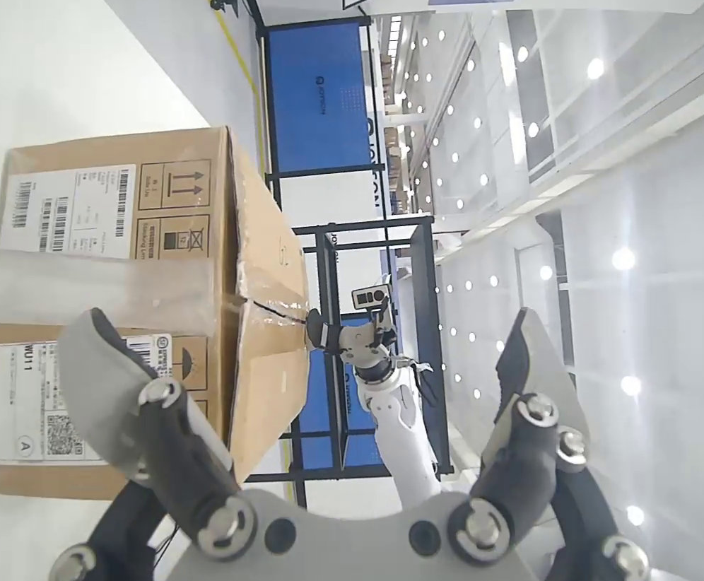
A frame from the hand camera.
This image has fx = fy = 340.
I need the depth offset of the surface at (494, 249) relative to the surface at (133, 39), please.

5.29 metres

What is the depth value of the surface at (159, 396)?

0.08 metres

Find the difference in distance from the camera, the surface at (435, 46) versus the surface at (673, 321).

1.19 metres

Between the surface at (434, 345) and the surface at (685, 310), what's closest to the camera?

the surface at (434, 345)

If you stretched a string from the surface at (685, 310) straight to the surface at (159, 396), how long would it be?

5.33 metres

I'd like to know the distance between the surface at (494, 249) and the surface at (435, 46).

3.25 metres

